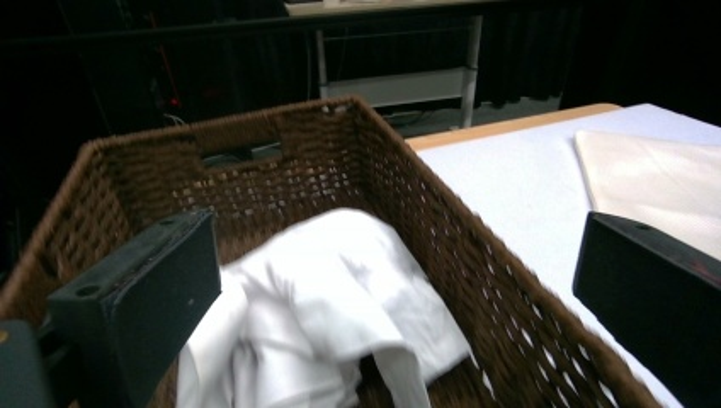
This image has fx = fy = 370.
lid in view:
false
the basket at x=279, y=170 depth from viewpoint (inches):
16
